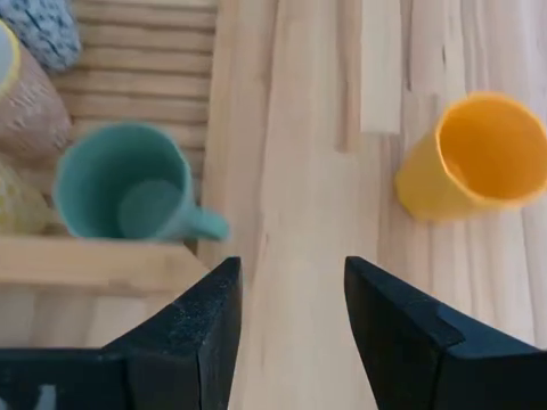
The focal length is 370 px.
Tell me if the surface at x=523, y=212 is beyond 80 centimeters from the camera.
no

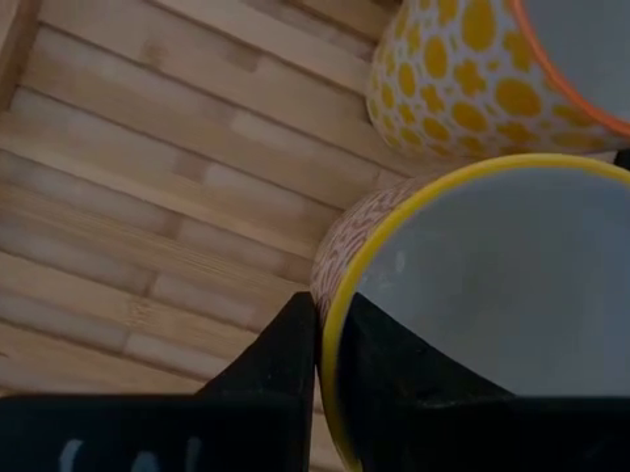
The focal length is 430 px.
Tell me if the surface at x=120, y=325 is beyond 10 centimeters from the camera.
yes

